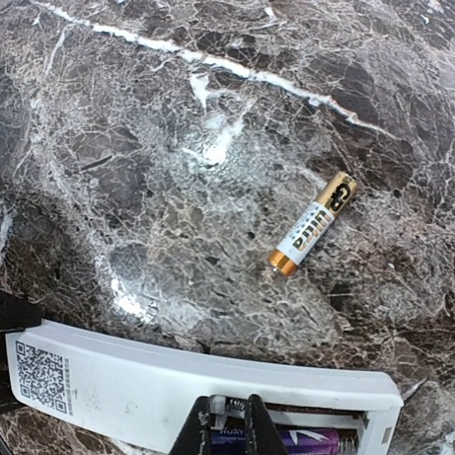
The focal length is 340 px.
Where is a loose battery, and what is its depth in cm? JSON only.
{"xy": [313, 237], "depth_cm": 11.4}
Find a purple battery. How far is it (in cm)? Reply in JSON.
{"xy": [299, 443], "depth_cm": 9.2}
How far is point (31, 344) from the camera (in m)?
0.11
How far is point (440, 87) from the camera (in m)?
0.12
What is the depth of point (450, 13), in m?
0.12
